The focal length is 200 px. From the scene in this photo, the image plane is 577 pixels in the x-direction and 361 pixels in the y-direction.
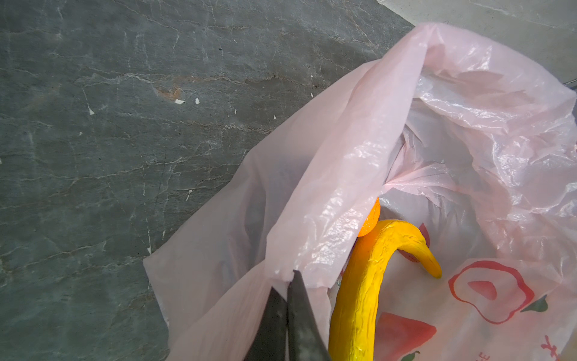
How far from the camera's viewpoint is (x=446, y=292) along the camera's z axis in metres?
0.204

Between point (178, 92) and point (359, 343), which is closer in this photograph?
point (359, 343)

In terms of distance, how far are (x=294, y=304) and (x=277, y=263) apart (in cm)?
1.7

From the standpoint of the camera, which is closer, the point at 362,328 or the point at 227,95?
the point at 362,328

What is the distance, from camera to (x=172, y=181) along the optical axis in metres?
0.158

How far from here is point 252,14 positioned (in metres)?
0.226

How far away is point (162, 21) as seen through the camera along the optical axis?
18.4 centimetres

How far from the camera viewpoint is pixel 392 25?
0.342m

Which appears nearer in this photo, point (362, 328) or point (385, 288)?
point (362, 328)

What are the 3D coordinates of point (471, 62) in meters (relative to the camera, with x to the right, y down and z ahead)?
(0.101, -0.056, 0.111)

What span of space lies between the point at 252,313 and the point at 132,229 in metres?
0.114

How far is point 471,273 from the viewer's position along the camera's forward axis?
0.206 m

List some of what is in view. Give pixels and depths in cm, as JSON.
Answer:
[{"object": "red-outlined fruit drawing", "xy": [490, 290], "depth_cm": 18.5}]

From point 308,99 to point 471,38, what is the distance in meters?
0.145

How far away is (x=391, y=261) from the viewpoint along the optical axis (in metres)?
0.226

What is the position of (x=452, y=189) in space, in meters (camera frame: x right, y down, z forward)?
(0.188, 0.018, 0.230)

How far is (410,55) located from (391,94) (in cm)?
2.2

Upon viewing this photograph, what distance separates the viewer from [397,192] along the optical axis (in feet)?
0.808
